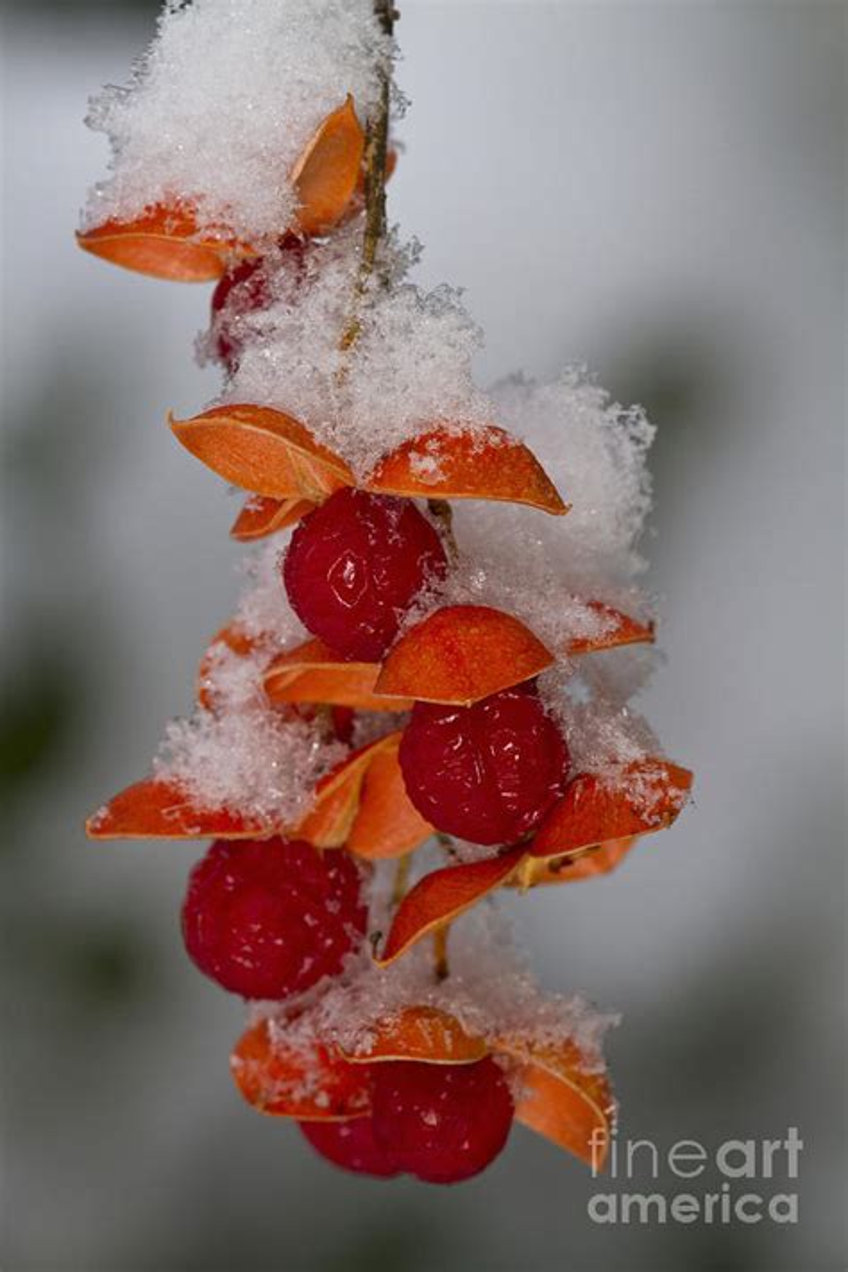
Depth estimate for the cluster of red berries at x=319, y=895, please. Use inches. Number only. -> 3.8
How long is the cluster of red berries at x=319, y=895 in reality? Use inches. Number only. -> 1.6
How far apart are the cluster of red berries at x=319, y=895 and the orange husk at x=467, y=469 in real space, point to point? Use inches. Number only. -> 1.0
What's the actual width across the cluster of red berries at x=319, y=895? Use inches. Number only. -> 0.6
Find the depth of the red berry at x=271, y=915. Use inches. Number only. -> 3.7
